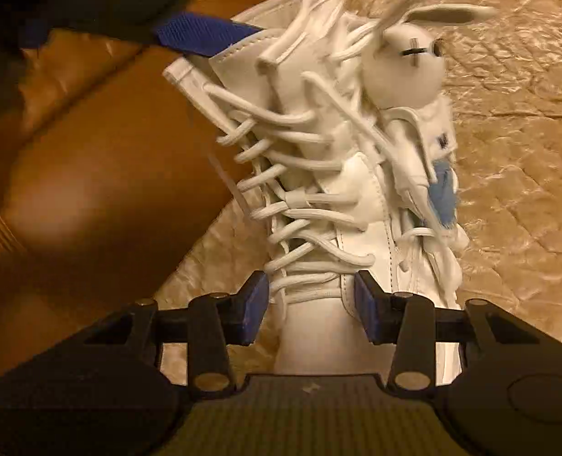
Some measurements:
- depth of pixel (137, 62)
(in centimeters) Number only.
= 45.3
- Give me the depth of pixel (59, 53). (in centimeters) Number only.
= 38.7
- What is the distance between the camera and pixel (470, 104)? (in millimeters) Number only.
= 369
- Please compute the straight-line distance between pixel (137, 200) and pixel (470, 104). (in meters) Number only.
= 0.448
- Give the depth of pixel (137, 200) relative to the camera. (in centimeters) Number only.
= 40.6
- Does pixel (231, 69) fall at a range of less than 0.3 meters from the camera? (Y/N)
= Y
